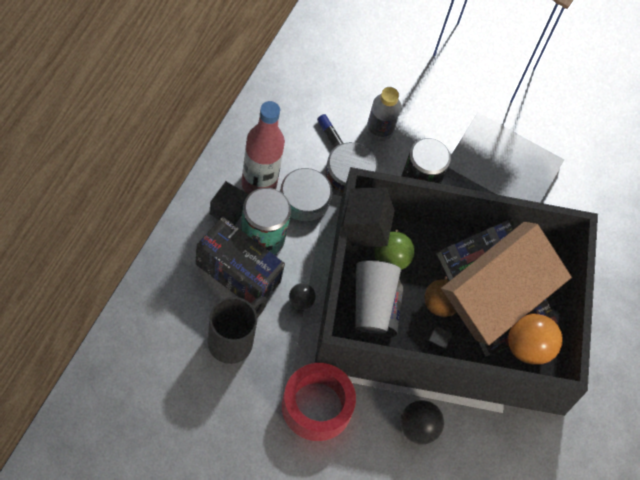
Query: From the camera, how far is the can located at (x=266, y=218)?
Result: 1.97 metres.
Query: What distance separates the mug located at (x=233, y=325) from pixel (x=242, y=179)?
Result: 0.25 metres.
Query: How far into the scene is the mug located at (x=233, y=325), counting from the camera?
Result: 2.00 metres.
Query: What's the z-distance of the ball located at (x=422, y=422) from the camera?
Result: 1.90 metres.
Query: What depth would a depth sensor at the camera report for pixel (x=180, y=69)?
Result: 2.95 metres.
Query: closer to camera: pixel (x=50, y=103) or pixel (x=618, y=117)?
Result: Pixel (x=618, y=117).
Query: Depth estimate for pixel (x=178, y=252), please.
Result: 2.05 metres.
